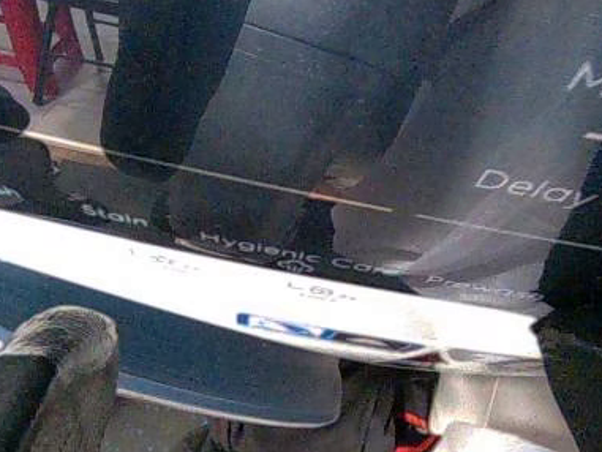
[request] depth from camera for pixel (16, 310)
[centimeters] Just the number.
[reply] 17
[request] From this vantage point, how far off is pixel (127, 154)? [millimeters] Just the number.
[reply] 76
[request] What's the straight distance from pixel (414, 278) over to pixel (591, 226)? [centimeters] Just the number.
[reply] 3
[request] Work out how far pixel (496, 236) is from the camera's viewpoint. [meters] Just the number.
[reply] 0.08
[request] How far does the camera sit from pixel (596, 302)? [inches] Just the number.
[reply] 4
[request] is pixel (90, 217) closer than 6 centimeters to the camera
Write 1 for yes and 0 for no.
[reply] 0
